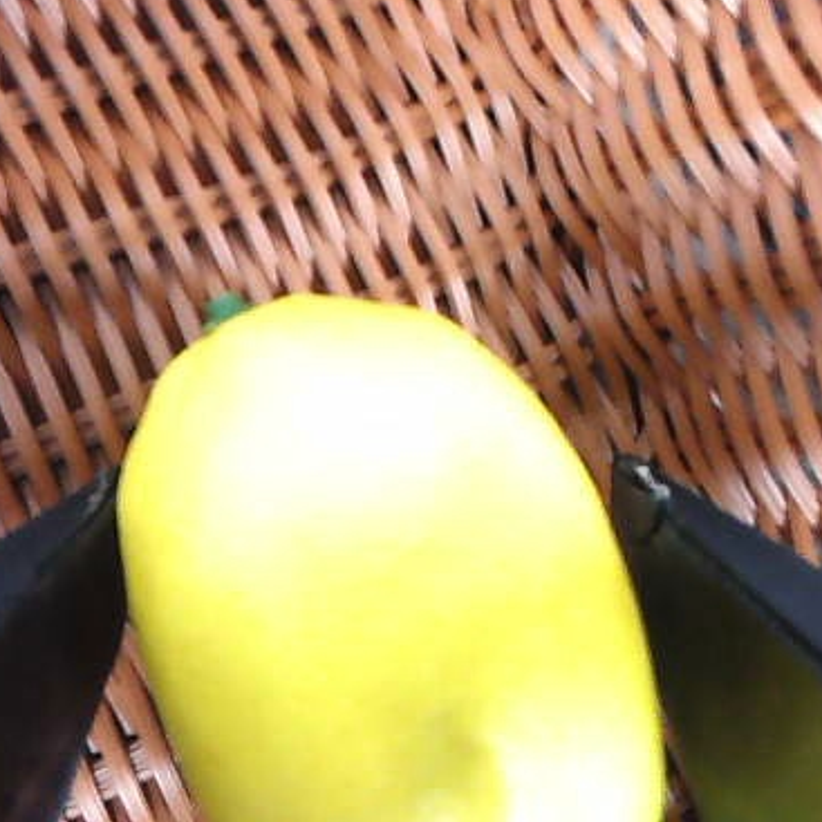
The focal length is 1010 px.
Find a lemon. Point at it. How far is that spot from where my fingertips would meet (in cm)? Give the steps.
Where the fingertips would meet: at (379, 493), depth ≈ 13.3 cm
Lemon: at (386, 610), depth ≈ 9.7 cm
Forward = object depth − fingertip depth = 9.7 − 13.3 = -3.6 cm
Right of the fingertips ≈ 0.1 cm
Down from the fingertips ≈ 0.4 cm
Straight-line distance = √(forward² + right² + down²) = √((-3.6)² + 0.1² + 0.4²) = 3.6 cm
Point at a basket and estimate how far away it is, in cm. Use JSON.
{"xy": [594, 52], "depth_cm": 14.6}
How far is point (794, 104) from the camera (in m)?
0.123
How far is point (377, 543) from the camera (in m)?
0.098
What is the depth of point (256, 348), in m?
0.110
